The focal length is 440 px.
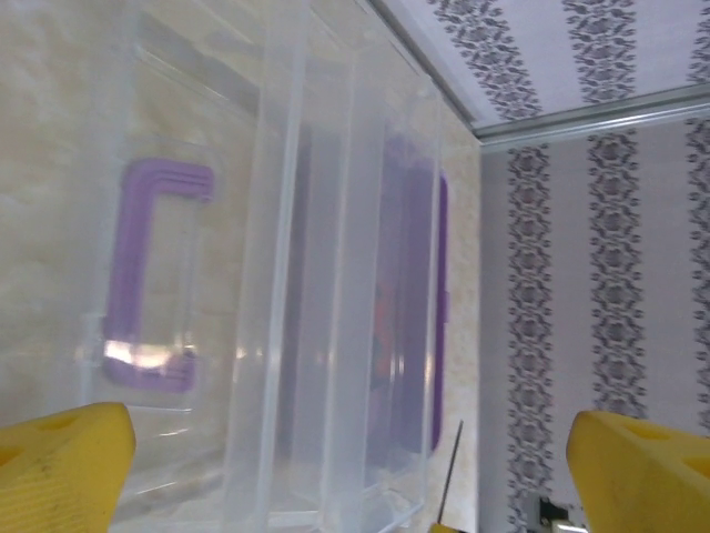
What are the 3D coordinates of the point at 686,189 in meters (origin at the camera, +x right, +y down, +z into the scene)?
(0.518, -0.124, 0.660)

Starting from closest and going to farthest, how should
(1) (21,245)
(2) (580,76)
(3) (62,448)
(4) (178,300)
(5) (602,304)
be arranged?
(3) (62,448), (1) (21,245), (4) (178,300), (2) (580,76), (5) (602,304)

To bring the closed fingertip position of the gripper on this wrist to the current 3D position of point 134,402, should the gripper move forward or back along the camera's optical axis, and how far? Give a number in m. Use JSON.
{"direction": "forward", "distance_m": 0.137}

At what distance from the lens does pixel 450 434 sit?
623 millimetres

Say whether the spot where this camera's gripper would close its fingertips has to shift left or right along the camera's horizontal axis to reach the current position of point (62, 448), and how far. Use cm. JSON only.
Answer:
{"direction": "left", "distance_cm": 4.9}

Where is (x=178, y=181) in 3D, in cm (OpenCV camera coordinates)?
(-10.0, -5.2, 25.6)

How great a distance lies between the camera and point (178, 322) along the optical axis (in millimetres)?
254

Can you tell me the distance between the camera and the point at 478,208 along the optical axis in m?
0.765

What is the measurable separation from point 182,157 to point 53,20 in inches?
3.36

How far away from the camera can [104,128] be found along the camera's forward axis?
22.2 cm

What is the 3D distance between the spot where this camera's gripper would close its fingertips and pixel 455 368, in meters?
0.584

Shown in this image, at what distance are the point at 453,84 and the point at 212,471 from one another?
621 mm

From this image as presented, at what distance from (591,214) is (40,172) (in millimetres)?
764

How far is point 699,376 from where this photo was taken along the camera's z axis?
62.4 centimetres

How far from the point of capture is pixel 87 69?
215 millimetres

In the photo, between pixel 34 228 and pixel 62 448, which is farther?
pixel 34 228

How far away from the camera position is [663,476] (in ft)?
0.221

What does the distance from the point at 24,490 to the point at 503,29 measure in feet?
2.069

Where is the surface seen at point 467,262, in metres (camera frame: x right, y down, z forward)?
(0.193, -0.012, 0.704)

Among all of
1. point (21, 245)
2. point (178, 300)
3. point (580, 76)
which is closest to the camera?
point (21, 245)

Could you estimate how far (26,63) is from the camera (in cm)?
19.4

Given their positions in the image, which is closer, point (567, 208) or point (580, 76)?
point (580, 76)

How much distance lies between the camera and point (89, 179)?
0.705ft

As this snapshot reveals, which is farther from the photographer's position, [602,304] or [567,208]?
[567,208]

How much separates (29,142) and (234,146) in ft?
0.408

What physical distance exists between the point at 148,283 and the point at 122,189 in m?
0.052

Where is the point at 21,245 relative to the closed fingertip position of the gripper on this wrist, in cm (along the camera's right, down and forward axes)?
(-14.4, -4.5, 9.6)
